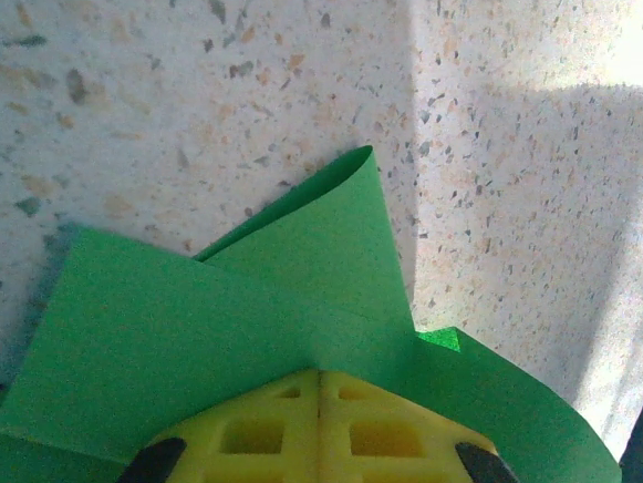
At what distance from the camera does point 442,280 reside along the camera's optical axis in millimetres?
117

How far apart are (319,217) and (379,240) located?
0.058 ft

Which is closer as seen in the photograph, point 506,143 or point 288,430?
point 288,430

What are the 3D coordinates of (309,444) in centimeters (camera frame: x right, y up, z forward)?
(-0.2, -3.0, 6.3)

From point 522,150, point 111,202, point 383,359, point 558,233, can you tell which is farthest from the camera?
point 558,233

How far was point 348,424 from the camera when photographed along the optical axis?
69mm

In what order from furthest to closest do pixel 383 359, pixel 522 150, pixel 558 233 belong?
1. pixel 558 233
2. pixel 522 150
3. pixel 383 359

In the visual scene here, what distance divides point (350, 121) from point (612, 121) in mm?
141

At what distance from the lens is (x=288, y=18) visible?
0.064 m

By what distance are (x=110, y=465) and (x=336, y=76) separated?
7.1 centimetres

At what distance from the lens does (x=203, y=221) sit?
0.213ft

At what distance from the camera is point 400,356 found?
0.335 ft

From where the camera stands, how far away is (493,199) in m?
0.123

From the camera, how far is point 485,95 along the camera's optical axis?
105 millimetres

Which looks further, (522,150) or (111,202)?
(522,150)

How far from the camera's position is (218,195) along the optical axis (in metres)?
0.065

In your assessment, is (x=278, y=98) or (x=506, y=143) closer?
(x=278, y=98)

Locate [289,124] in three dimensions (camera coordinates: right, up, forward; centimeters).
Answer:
(-0.5, 1.9, 7.0)

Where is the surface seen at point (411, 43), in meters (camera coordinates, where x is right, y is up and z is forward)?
(0.017, 0.038, 0.083)

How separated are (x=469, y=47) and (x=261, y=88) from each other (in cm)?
5.5

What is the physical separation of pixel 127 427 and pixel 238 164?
0.139ft

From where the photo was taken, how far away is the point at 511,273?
0.147 m

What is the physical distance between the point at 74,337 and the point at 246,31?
4.8cm
